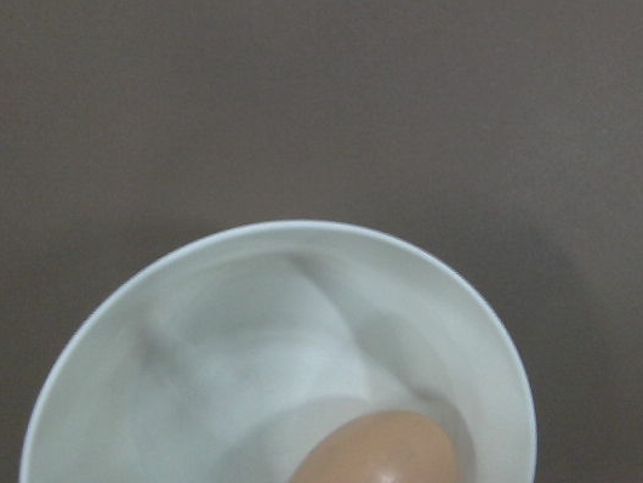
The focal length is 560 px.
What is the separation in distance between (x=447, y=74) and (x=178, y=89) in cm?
8.0

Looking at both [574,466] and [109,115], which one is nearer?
[109,115]

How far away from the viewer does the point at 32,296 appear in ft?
0.52

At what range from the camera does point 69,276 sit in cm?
16.0

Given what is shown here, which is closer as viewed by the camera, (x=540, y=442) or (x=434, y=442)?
(x=434, y=442)

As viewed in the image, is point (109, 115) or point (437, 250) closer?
point (109, 115)

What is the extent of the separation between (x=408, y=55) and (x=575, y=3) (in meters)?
0.06

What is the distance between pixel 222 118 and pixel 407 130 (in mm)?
55

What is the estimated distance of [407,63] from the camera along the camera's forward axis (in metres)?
0.17

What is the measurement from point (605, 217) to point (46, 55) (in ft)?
0.58

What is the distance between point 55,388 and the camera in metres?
0.12

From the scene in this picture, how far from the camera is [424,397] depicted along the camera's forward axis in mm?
170

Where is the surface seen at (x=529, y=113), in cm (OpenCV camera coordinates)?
(6.6, -4.1, 18.0)

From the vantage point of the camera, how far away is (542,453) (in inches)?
7.39

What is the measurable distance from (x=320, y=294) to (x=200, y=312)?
1.38 inches

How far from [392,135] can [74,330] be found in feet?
0.36

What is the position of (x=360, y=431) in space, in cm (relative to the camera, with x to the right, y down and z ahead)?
(1.2, 5.6, 16.3)

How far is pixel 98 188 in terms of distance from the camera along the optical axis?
15.9cm

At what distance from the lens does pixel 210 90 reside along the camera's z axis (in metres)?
0.16

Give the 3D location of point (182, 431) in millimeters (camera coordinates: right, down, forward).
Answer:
(-41, 56, 164)

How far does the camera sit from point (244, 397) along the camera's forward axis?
0.551ft
